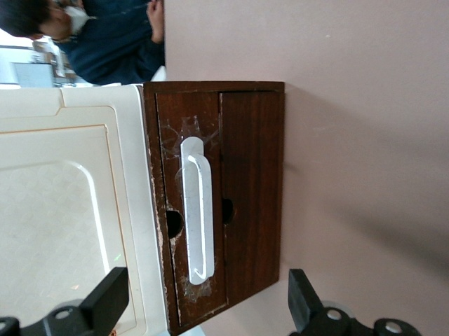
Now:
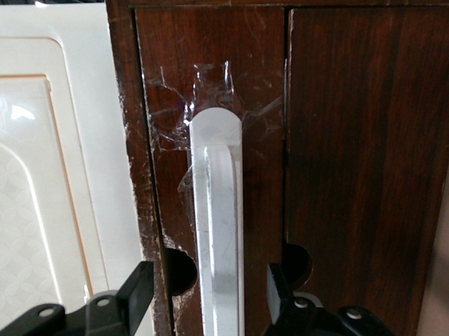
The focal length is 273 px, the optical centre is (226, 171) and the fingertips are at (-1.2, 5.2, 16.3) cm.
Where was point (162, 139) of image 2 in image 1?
[167, 153]
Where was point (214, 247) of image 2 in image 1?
[203, 199]
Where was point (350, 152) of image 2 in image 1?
[247, 152]
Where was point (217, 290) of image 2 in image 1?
[203, 220]
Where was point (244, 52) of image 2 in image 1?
[202, 111]
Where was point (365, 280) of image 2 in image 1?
[258, 212]
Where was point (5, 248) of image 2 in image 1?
[71, 228]
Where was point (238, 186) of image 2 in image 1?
[210, 170]
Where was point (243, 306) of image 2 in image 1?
[212, 230]
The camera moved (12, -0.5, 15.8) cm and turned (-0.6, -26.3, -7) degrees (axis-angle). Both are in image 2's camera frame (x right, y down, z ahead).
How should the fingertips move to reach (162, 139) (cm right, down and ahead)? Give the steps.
In image 1: (167, 153)
Lens distortion: small
With the camera's turn undone = (167, 153) rotated by (0.6, 26.3, 7) degrees = (297, 151)
Disparity in x = 297 - 162 = 135 px
Pixels from centre = 297 - 226 = 71 px
Depth = (focal length * move right - pixels from centre * move ahead) / disparity = (273 * 12 - 71 * 15.8) / 135 = (3276 - 1121.8) / 135 = 2154.2 / 135 = 16.0 cm
Right of the camera = (x - centre x) * depth / focal length = (162 - 226) * 16.0 / 273 = -3.8 cm
Down from the camera = (y - centre y) * depth / focal length = (139 - 171) * 16.0 / 273 = -1.9 cm
Offset = (right, down, depth) - fingertips = (-3.8, -1.9, 16.0) - (-1.2, 5.2, 16.3) = (-2.6, -7.1, -0.3) cm
Between the fingers? no
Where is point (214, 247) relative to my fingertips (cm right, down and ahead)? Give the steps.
In image 1: (203, 199)
Lens distortion: small
With the camera's turn undone = (203, 199) rotated by (0.6, 26.3, 7) degrees = (330, 203)
Disparity in x = 330 - 214 = 116 px
Pixels from centre = 330 - 226 = 104 px
Depth = (focal length * move right - pixels from centre * move ahead) / disparity = (273 * 12 - 104 * 15.8) / 116 = (3276 - 1643.2) / 116 = 1632.8 / 116 = 14.1 cm
Right of the camera = (x - centre x) * depth / focal length = (214 - 226) * 14.1 / 273 = -0.6 cm
Down from the camera = (y - centre y) * depth / focal length = (247 - 171) * 14.1 / 273 = 3.9 cm
Offset = (right, down, depth) - fingertips = (-0.6, 3.9, 14.1) - (-1.2, 5.2, 16.3) = (0.6, -1.3, -2.2) cm
Between the fingers? maybe
